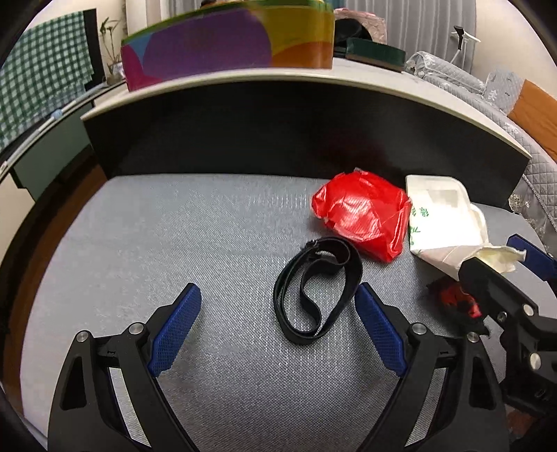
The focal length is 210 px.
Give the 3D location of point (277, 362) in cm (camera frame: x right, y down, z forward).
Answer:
(-0.1, 7.4, 10.0)

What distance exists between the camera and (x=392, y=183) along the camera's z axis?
7.50 inches

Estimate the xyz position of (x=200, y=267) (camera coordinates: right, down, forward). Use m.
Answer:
(-0.054, 0.028, 0.138)

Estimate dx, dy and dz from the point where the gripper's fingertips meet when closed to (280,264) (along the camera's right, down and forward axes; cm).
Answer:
(0.1, -1.0, 0.9)

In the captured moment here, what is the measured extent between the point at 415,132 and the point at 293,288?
16.6cm

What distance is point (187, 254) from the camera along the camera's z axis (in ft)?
0.47

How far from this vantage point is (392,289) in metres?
0.12

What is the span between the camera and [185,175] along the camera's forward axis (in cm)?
20.4

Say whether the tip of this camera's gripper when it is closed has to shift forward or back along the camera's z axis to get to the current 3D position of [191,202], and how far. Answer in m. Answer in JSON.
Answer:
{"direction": "forward", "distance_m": 0.048}

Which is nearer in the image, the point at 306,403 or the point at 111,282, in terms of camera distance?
the point at 306,403

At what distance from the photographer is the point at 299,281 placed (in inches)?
5.16

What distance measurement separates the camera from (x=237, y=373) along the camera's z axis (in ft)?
0.31

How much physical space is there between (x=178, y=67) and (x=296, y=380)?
0.892ft

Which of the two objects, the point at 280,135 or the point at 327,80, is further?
the point at 280,135

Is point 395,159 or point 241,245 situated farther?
point 395,159

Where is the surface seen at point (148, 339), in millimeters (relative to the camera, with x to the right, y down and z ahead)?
(-50, 43, 63)

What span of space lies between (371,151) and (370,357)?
0.535 ft

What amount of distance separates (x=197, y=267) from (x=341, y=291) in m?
0.10

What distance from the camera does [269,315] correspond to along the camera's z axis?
0.385 feet

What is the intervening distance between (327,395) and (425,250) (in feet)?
0.41

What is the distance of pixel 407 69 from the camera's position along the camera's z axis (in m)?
1.05

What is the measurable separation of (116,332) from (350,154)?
234 mm

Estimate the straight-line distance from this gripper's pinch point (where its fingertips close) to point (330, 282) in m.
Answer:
0.03

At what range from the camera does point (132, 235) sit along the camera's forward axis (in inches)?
6.05

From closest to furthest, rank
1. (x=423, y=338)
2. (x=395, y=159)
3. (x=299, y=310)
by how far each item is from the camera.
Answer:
(x=423, y=338)
(x=299, y=310)
(x=395, y=159)

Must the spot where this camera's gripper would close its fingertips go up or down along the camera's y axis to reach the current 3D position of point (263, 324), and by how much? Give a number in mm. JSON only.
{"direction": "down", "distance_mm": 21}

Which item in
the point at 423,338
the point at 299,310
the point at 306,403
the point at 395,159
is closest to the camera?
the point at 423,338
